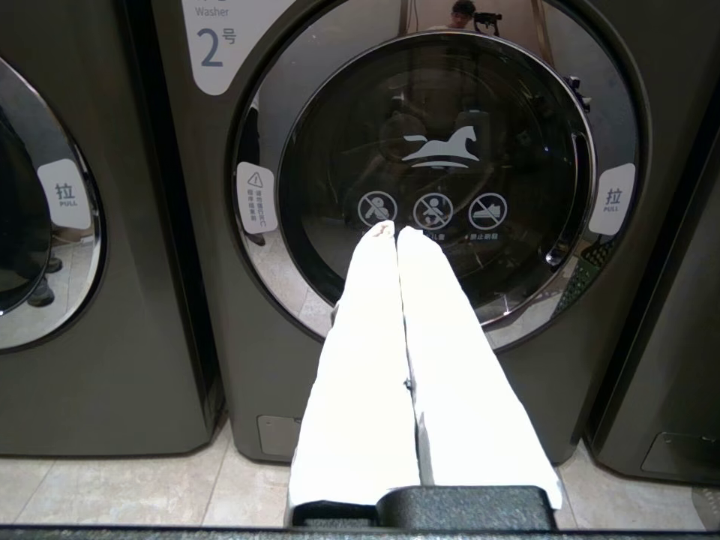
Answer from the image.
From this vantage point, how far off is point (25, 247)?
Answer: About 71.0 cm
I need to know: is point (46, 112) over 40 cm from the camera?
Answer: Yes
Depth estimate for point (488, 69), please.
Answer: About 57.4 cm
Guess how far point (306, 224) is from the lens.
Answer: About 67.9 cm
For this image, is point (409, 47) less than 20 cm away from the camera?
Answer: No
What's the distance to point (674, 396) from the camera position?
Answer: About 82.0 cm
